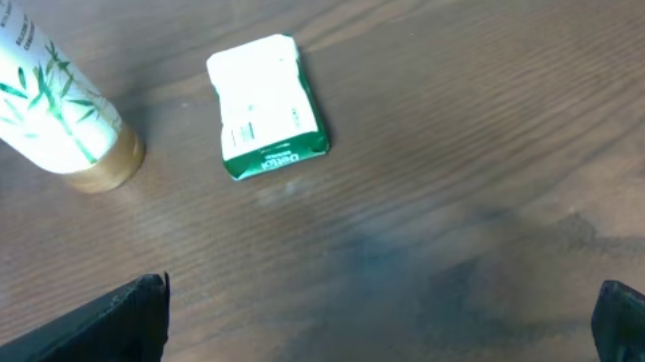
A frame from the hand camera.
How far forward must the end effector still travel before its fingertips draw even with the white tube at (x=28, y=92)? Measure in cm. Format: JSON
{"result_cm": 11.6}
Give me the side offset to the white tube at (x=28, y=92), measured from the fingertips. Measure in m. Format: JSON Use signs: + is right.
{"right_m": -0.160}
